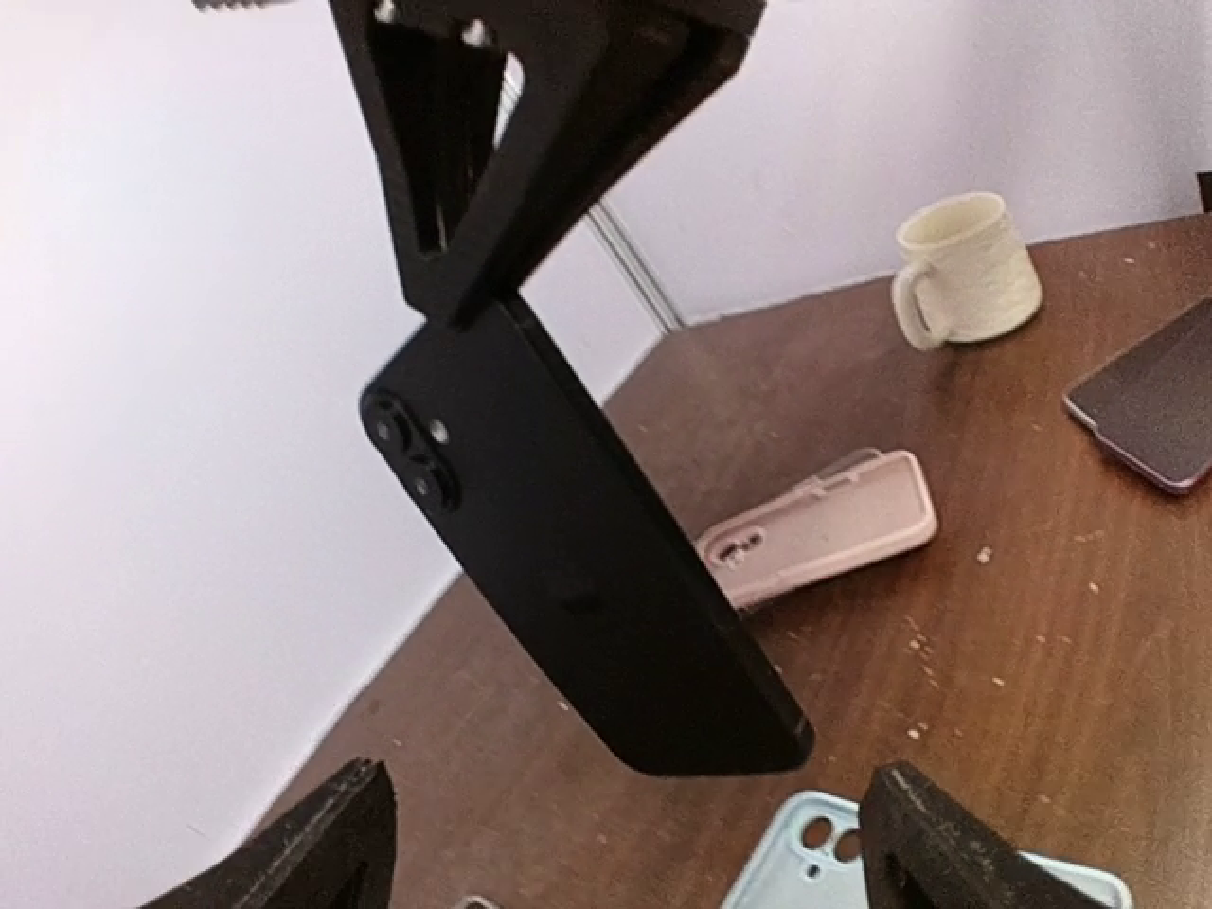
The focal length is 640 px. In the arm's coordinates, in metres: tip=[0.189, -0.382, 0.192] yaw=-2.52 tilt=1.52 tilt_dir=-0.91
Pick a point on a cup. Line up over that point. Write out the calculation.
Cup: pixel (966, 288)
Spot straight below the gripper: below the image
Error right in the image ~ 0.215 m
Error up in the image ~ 0.362 m
Image right, in the arm's axes = (cos(yaw), sin(yaw)) = (cos(-2.52), sin(-2.52)) = (-0.813, -0.582)
Image up, in the arm's axes = (-sin(yaw), cos(yaw)) = (0.582, -0.813)
Move = error right * image right + error up * image up = 0.215 * (-0.813, -0.582) + 0.362 * (0.582, -0.813) = (0.036, -0.419) m
Goal = tip + move = (0.189, -0.382) + (0.036, -0.419) = (0.225, -0.801) m
Length of the move = sqrt(0.036**2 + (-0.419)**2) = 0.421 m
Lined up already (within 0.02 m)? 0.421 >= 0.02, so no
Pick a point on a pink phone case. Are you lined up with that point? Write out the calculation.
Pink phone case: pixel (864, 510)
Spot straight below the gripper: below the image
Error right in the image ~ 0.065 m
Error up in the image ~ 0.246 m
Image right, in the arm's axes = (cos(yaw), sin(yaw)) = (cos(-2.52), sin(-2.52)) = (-0.813, -0.582)
Image up, in the arm's axes = (-sin(yaw), cos(yaw)) = (0.582, -0.813)
Move = error right * image right + error up * image up = 0.065 * (-0.813, -0.582) + 0.246 * (0.582, -0.813) = (0.090, -0.238) m
Goal = tip + move = (0.189, -0.382) + (0.090, -0.238) = (0.279, -0.620) m
Length of the move = sqrt(0.090**2 + (-0.238)**2) = 0.254 m
Lined up (within 0.02 m)? 0.254 >= 0.02, so no
